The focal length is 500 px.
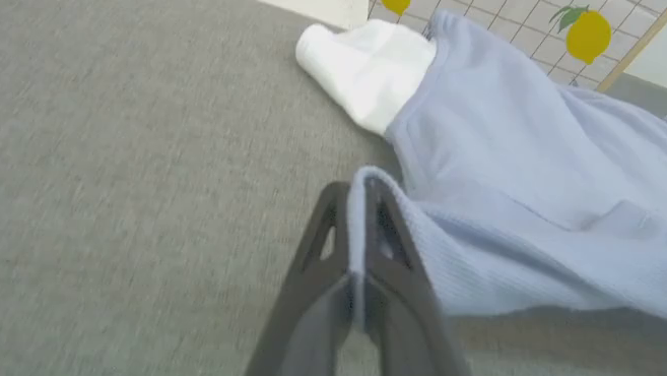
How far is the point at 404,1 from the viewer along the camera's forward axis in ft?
2.482

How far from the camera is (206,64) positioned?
0.242 m

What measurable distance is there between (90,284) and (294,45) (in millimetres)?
170

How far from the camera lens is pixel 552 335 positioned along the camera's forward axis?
0.658 ft

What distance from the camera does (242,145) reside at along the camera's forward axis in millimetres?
212

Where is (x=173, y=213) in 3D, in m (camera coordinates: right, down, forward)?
(-0.058, 0.009, 0.182)

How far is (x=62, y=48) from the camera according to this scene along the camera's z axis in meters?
0.222

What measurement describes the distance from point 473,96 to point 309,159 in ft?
0.331

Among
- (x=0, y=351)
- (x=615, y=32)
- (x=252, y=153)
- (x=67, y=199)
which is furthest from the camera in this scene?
(x=615, y=32)

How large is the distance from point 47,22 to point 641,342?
0.305 metres

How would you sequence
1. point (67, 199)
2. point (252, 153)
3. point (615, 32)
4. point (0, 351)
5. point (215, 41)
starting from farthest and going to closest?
point (615, 32), point (215, 41), point (252, 153), point (67, 199), point (0, 351)

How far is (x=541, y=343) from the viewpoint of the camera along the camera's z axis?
0.645ft

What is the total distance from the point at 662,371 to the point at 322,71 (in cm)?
20.0

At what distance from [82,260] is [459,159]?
6.09 inches

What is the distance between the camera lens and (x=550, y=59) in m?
0.807

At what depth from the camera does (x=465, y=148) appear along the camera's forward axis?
229 millimetres

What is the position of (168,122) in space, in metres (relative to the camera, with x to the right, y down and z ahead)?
(-0.070, -0.028, 0.209)

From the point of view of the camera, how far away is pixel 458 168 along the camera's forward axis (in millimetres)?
221

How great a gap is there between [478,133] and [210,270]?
143 mm

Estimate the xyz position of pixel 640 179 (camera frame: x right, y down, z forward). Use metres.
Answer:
(0.166, -0.005, 0.269)

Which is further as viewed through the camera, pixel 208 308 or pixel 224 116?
pixel 224 116

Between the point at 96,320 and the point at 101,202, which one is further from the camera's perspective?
the point at 101,202

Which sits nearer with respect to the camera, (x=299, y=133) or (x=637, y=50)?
(x=299, y=133)
